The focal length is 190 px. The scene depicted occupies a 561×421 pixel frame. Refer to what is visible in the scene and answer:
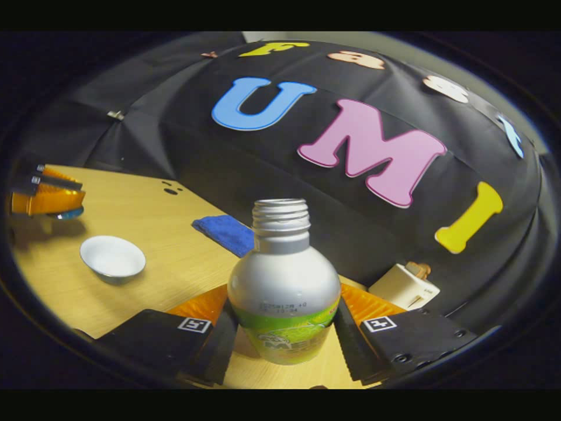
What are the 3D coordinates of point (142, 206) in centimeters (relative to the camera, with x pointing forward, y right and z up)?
(35.0, -33.0, 1.3)

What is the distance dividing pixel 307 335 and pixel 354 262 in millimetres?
547

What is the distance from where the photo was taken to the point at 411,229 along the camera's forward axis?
47.8cm

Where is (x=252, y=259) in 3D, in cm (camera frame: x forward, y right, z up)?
(9.2, -1.5, -2.9)

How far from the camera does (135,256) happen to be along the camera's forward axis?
18.8 centimetres

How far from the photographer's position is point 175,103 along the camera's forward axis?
1.462 feet

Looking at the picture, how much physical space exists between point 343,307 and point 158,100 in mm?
757

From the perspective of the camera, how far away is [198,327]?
2.53 inches

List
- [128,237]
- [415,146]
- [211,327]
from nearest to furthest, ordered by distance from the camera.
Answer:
[211,327]
[128,237]
[415,146]

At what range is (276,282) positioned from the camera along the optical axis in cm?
8.1

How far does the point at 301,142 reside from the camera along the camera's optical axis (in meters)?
0.506

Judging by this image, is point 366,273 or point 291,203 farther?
point 366,273

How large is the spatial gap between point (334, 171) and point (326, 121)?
0.172 meters

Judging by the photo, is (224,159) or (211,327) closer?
(211,327)

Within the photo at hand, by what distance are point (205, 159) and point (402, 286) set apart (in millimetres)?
798

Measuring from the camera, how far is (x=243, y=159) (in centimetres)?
56.4

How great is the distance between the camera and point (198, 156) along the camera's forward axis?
0.596 meters
